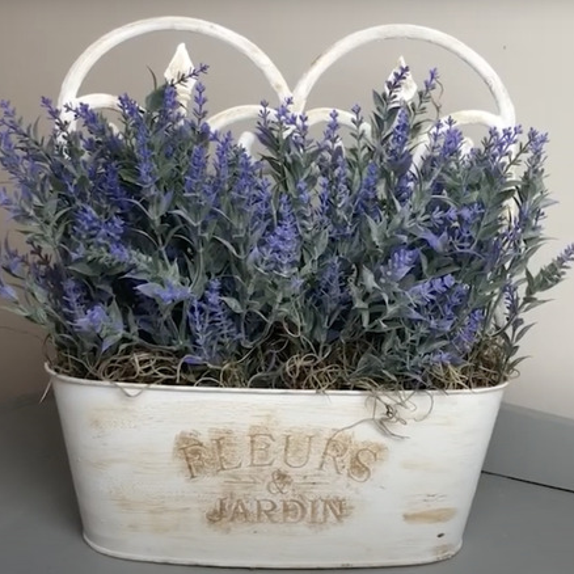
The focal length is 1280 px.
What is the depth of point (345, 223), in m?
0.76
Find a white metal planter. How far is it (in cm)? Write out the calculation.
Position in the image: (277, 438)
Opposite edges: (273, 564), (277, 68)
Size in pixels = √((277 − 273)² + (564 − 68)²) = 496 px
Real size ≈ 30.2 cm
Depth = focal length × real size / size in pixels = 1280 × 30.2 / 496 = 77.9 cm
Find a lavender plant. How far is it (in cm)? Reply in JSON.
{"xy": [269, 245], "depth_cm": 73.6}
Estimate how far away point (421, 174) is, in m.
0.77
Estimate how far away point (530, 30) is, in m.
1.03
